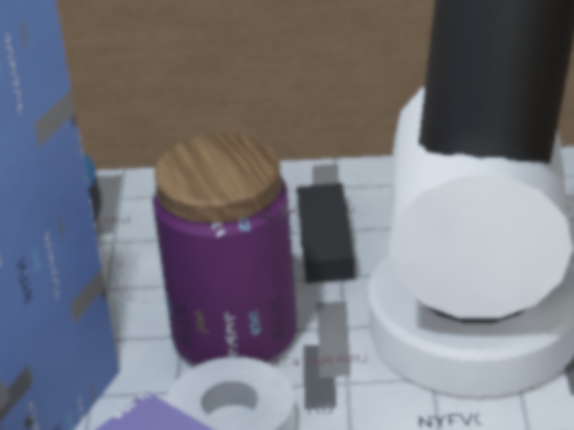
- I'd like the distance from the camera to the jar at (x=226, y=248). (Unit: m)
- Approx. 0.797 metres.
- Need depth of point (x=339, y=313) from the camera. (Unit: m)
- Approx. 0.894 metres.
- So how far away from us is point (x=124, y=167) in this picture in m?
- Approx. 2.408 metres.
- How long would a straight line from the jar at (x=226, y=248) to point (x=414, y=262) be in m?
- Approx. 0.103 metres.
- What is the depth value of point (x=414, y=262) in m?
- Approx. 0.783 metres.
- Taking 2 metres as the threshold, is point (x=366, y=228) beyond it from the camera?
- No.
